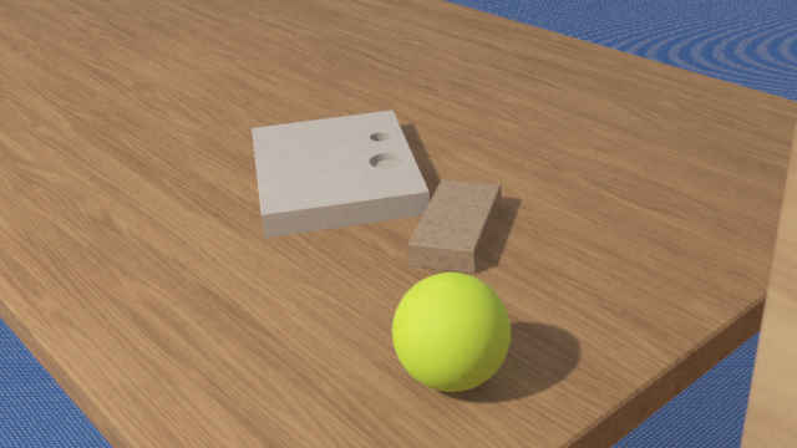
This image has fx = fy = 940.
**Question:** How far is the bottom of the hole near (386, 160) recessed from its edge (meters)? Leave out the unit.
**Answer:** 0.007

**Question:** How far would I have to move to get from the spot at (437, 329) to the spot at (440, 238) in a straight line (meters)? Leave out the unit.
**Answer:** 0.152

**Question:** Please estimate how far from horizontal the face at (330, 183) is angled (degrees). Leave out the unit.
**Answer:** 0

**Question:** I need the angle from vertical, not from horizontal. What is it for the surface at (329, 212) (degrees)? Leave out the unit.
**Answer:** 1

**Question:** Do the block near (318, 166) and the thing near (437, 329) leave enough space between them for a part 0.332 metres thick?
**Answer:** no

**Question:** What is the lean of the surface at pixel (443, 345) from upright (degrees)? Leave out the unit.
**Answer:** 25

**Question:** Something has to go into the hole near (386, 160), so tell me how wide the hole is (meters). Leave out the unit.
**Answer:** 0.027

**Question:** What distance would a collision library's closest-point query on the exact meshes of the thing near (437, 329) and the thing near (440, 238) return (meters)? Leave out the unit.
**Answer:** 0.075

